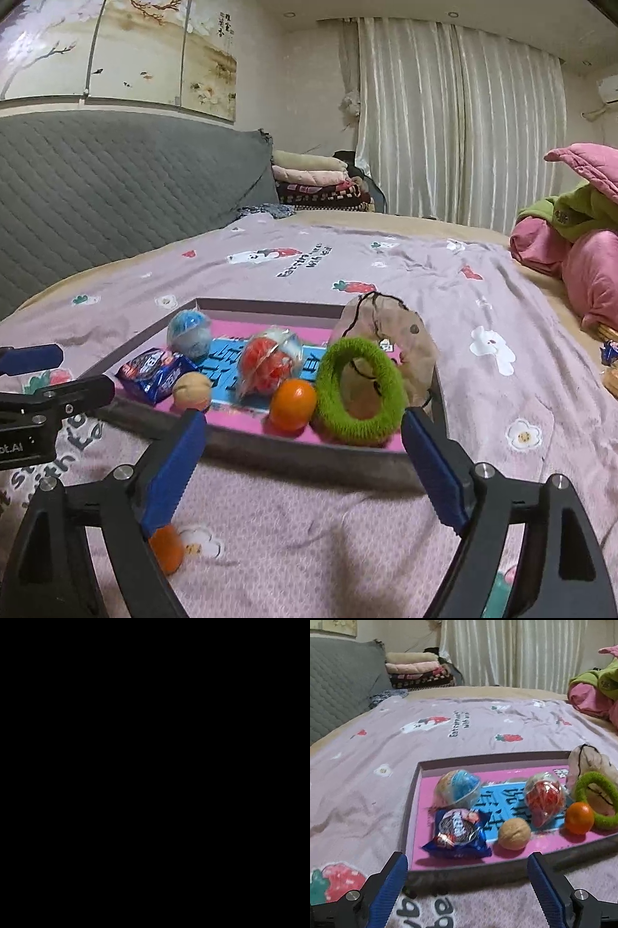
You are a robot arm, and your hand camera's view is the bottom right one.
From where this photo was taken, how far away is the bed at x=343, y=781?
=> 13.2 inches
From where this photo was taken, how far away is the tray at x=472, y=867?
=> 5.8 inches
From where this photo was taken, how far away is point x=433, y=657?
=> 67.2 inches
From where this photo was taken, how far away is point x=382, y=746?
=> 18.5 inches
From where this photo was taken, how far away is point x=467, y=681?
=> 102.1 inches
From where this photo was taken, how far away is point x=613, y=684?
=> 26.4 inches
